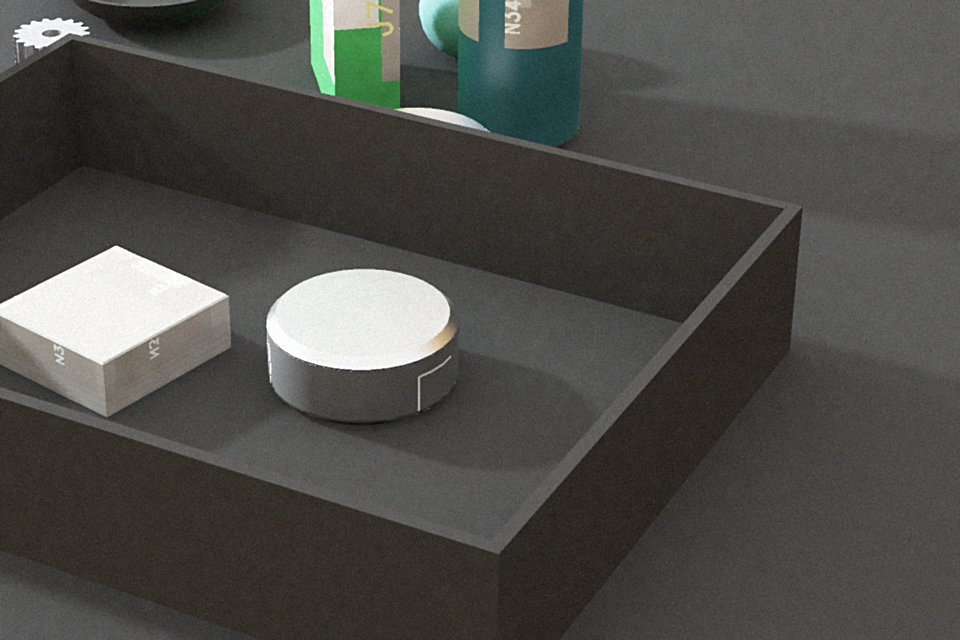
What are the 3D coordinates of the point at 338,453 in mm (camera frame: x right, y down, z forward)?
(-61, 57, 1022)

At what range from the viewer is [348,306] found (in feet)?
3.479

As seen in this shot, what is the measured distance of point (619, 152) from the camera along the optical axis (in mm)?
1282

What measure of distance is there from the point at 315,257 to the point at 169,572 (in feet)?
0.927

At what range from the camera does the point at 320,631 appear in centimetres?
89.8

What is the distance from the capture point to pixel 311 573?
2.908ft

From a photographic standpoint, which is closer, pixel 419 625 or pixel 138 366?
pixel 419 625

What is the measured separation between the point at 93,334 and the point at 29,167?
0.630 ft

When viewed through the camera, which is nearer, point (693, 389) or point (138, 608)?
point (138, 608)

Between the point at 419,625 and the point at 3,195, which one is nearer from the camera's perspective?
the point at 419,625

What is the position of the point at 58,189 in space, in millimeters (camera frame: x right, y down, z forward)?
(-217, -67, 1231)

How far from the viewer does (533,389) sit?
3.505 feet

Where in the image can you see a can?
(363, 347)

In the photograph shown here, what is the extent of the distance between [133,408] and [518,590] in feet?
0.842

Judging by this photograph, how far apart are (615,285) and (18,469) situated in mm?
320

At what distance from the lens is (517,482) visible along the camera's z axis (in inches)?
39.55

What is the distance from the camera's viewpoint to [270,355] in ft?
3.453

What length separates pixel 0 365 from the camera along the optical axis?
3.546 feet
